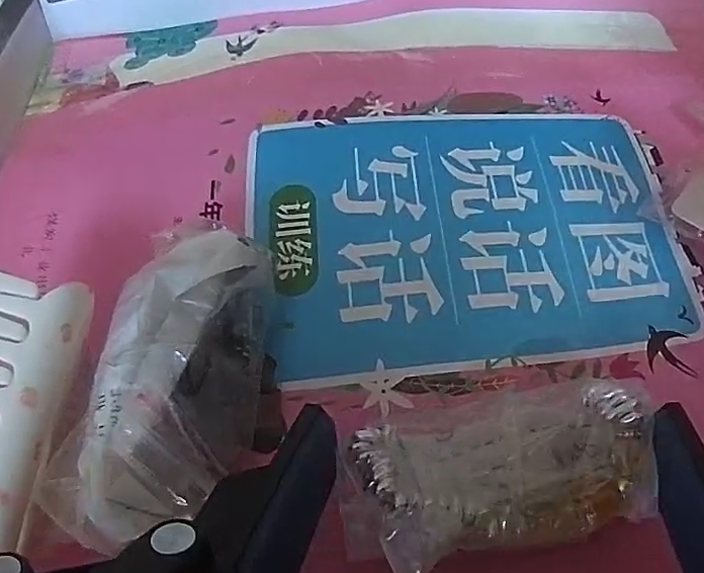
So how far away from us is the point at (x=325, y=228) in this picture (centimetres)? That's 16.9 cm.
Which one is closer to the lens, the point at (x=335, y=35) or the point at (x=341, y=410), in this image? Looks like the point at (x=341, y=410).
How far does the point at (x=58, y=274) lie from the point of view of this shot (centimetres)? I'd say 16.8 cm.
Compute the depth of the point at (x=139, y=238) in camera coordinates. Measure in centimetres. Its depth is about 17.1 cm.
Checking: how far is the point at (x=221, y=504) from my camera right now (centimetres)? Around 8.5 cm.
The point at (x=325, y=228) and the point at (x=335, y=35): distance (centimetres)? Best guess: 9.0 cm.
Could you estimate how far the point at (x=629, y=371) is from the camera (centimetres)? That's 14.5 cm.
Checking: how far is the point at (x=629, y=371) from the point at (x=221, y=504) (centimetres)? Close to 10.7 cm.
